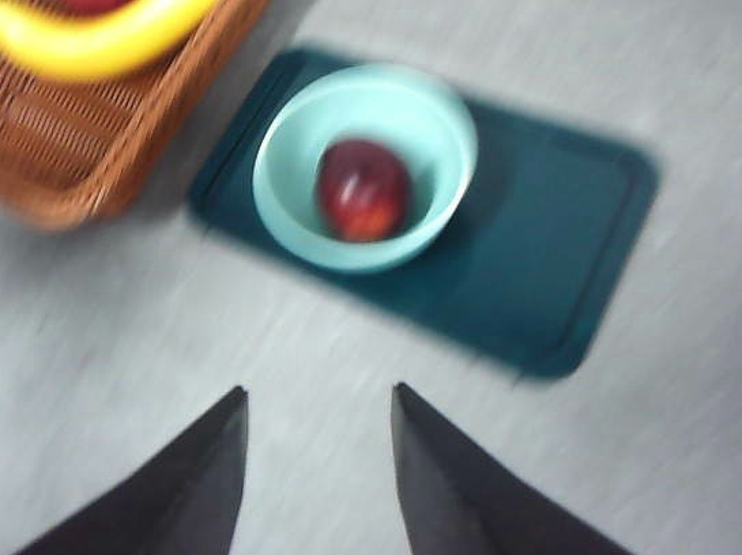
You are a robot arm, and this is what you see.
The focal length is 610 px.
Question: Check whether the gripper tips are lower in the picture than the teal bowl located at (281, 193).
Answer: Yes.

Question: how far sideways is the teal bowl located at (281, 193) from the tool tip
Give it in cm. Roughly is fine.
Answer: 2 cm left.

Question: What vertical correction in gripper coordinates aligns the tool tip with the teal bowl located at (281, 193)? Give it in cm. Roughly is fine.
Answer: 2 cm down.

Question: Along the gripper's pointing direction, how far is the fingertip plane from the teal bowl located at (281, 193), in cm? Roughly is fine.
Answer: 24 cm forward.

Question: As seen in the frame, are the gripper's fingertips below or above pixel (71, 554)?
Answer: Above.

